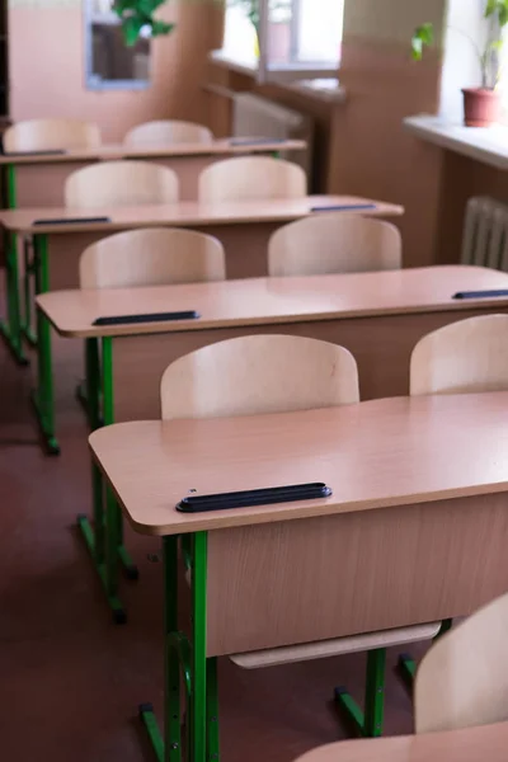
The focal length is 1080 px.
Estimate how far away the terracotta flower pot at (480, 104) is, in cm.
449.6
